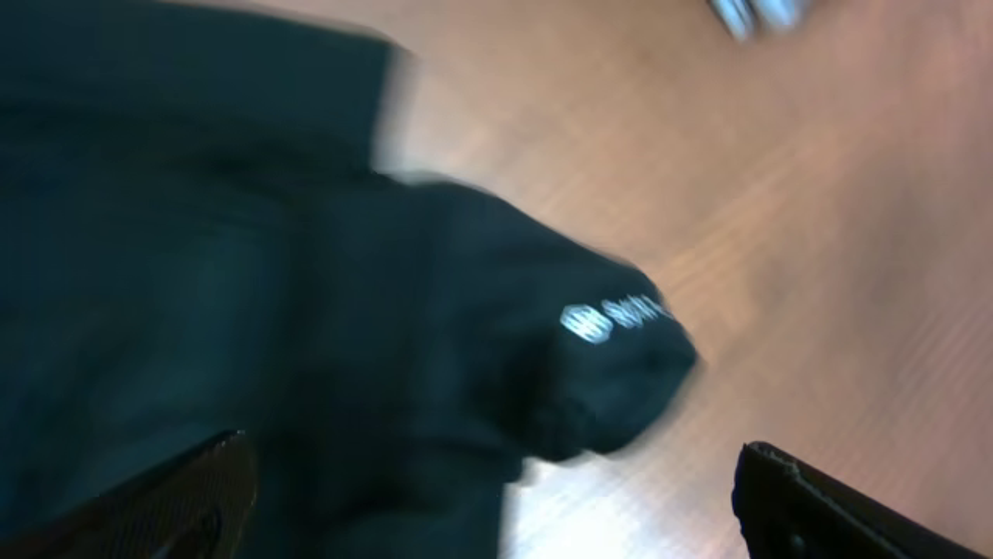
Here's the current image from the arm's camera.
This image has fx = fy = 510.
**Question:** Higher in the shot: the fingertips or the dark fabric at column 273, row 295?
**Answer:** the dark fabric at column 273, row 295

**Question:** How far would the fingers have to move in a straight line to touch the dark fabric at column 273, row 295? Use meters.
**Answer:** 0.193 m

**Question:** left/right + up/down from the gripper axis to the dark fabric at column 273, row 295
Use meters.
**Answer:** left by 0.112 m, then down by 0.045 m

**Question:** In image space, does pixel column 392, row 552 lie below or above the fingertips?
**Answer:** below

